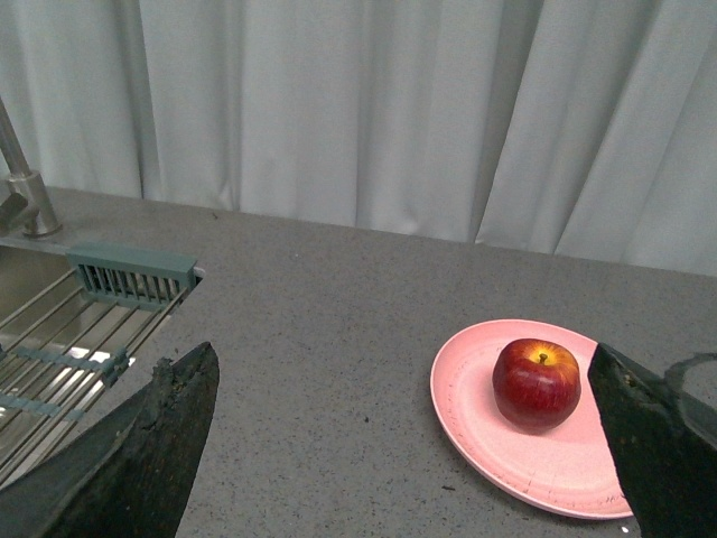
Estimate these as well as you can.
Between the point at 502,450 and the point at 78,80, the object deeper in the scene is the point at 78,80.
When the point at 452,479 and the point at 487,104 are compared by distance to the camera, the closer is the point at 452,479.
The camera sees the sink at 67,337 at a depth of 598 millimetres.
